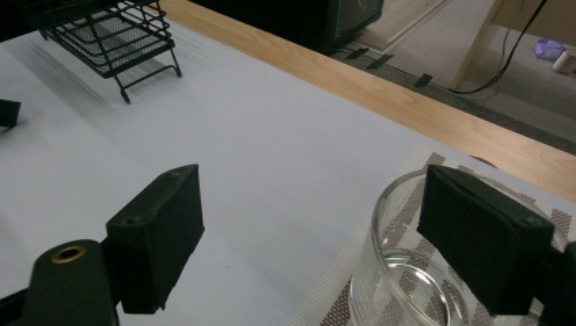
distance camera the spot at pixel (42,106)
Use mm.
290mm.

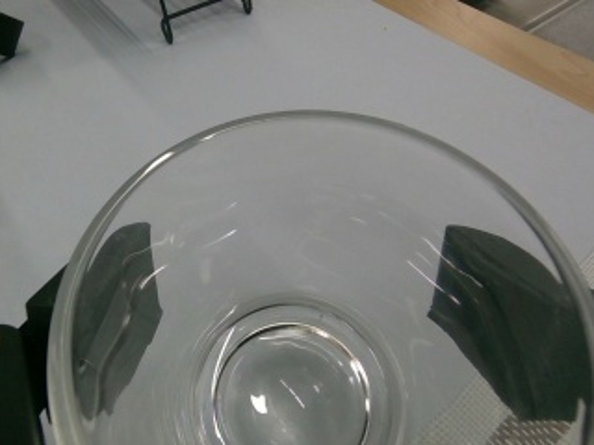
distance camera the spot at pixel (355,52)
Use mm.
256mm.

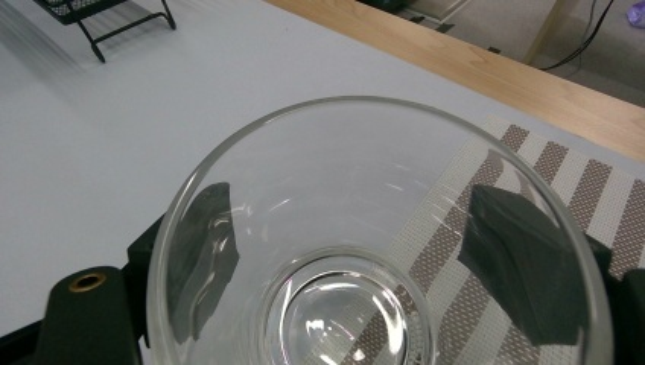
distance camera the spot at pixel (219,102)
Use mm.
219mm.

